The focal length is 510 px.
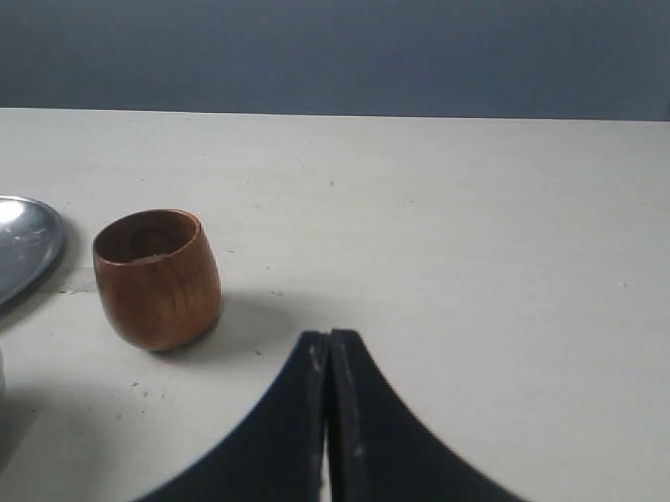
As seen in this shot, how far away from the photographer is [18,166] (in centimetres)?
58.8

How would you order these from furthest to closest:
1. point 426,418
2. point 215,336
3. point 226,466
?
point 215,336 > point 426,418 > point 226,466

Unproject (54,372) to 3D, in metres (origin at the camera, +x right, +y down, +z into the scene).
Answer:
(-0.182, 0.094, 0.341)

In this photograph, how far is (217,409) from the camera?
313mm

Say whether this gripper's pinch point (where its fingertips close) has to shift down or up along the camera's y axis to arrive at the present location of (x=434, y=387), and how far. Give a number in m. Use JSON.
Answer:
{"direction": "down", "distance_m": 0.066}

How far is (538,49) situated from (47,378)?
2.588 feet

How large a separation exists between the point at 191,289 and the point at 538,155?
1.379 feet

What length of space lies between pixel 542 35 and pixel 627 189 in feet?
1.286

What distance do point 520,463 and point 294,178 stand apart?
1.159 feet

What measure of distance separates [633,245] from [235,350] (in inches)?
13.25

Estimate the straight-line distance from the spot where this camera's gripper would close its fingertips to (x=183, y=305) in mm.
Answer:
221

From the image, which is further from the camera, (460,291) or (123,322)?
(460,291)

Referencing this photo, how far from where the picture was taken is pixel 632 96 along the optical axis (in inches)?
33.24

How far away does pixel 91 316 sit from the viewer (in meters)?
0.384

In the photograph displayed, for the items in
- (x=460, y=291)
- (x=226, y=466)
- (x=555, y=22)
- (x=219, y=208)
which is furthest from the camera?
(x=555, y=22)

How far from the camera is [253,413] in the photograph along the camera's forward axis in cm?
8.1

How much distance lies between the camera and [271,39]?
837 millimetres

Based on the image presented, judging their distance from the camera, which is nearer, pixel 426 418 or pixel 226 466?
pixel 226 466

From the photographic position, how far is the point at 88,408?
31.7 centimetres

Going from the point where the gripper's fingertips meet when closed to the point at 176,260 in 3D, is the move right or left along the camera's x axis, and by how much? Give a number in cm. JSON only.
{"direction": "left", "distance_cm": 9.4}

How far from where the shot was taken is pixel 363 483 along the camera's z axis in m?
0.062

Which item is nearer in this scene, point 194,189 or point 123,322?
point 123,322

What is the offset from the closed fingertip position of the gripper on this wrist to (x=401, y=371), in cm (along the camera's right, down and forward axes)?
(4.4, 5.9, 21.2)

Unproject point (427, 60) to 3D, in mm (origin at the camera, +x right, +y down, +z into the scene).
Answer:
(151, -274, 833)

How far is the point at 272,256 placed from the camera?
17.20 inches

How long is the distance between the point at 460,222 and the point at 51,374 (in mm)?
342

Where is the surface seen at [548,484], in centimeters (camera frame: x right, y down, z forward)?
(11.1, 13.2, 27.0)
